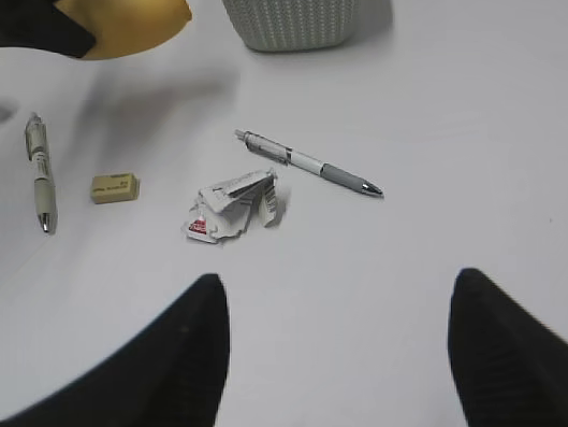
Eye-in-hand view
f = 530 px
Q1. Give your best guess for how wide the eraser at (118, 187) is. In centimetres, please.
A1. About 2.2 centimetres.

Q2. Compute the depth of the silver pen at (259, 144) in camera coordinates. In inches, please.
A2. About 17.9 inches.

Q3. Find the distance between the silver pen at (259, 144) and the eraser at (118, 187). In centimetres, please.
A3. About 11.8 centimetres.

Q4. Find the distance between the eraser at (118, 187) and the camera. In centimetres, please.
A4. About 42.7 centimetres.

